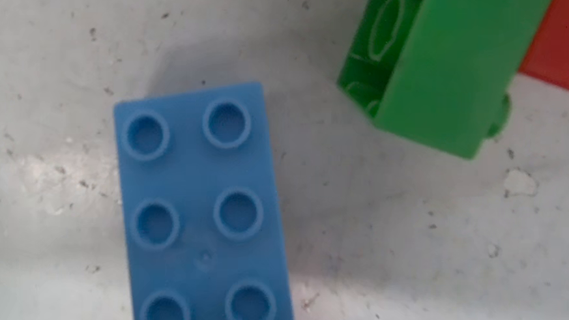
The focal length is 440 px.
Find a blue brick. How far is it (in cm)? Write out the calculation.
Position in the image: (211, 296)
Edges: (130, 274), (285, 258)
Size in pixels = √((285 - 130)² + (274 - 258)²) = 156 px
Actual size ≈ 3.0 cm
Depth = focal length × actual size / size in pixels = 440 × 3.0 / 156 = 8.5 cm
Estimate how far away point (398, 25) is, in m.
0.082
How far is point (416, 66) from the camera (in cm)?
7.4
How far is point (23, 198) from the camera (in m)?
0.117
